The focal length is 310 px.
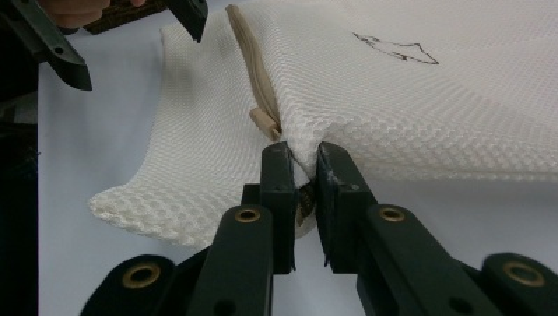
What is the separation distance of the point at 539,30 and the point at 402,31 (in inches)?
4.20

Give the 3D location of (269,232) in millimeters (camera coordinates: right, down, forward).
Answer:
(-2, 16, 64)

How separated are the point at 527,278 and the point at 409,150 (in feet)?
0.199

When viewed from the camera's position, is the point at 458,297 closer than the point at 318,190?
Yes

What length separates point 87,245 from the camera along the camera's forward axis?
0.191 m

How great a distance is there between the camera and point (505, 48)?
0.772 ft

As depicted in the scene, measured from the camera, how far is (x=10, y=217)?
0.889ft

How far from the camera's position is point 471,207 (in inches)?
6.42

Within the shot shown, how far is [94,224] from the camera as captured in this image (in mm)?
200

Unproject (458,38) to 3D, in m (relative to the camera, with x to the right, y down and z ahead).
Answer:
(0.148, -0.099, 0.248)

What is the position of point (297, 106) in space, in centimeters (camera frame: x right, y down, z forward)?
(0.7, -1.9, 11.3)

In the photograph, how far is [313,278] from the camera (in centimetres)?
15.4

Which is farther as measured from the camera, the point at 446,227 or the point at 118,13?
the point at 118,13

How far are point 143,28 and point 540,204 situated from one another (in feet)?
1.286

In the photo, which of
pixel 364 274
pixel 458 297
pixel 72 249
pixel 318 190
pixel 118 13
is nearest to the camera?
pixel 458 297

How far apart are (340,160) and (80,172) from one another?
8.57 inches

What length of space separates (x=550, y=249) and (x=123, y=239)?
0.233 metres

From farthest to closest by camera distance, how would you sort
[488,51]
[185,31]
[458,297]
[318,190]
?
[185,31]
[488,51]
[318,190]
[458,297]

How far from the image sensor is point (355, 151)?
0.355ft

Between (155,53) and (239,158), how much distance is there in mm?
212

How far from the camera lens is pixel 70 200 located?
21.4cm

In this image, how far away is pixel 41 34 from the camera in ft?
0.479

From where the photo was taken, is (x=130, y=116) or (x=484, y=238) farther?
(x=130, y=116)
